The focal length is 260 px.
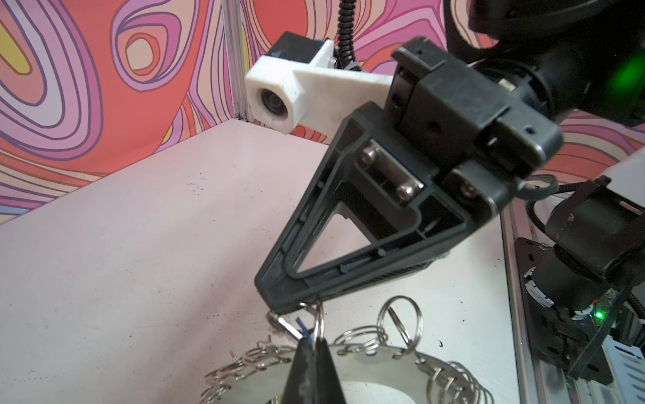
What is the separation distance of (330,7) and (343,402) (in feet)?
2.274

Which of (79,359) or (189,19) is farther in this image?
(189,19)

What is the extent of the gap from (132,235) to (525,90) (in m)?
0.474

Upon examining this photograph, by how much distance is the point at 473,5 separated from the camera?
0.447ft

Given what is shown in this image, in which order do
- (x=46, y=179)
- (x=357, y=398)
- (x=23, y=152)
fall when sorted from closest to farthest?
(x=357, y=398) < (x=23, y=152) < (x=46, y=179)

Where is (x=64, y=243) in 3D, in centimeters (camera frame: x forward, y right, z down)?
(36.0, -37.7, 5.7)

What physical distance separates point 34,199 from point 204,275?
1.225ft

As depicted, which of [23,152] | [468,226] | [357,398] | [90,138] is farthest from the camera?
[90,138]

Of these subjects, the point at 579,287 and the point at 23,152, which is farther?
the point at 23,152

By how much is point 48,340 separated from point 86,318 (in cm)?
3.4

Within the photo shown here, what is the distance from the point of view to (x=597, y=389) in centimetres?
27.5

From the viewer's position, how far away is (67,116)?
0.448 metres

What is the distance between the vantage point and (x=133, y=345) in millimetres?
264

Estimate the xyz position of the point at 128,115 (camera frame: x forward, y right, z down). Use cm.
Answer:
(53.9, -41.6, -17.3)

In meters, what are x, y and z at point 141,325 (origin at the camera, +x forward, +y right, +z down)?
(0.281, -0.205, 0.130)

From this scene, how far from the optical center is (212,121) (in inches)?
29.39

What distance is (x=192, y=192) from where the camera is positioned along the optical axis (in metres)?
0.478

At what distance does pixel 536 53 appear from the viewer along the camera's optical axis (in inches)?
5.14

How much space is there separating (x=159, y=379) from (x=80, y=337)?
107 mm

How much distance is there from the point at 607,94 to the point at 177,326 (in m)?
0.390

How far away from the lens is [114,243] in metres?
0.367

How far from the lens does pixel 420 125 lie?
109 millimetres

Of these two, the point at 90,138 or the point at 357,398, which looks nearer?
the point at 357,398
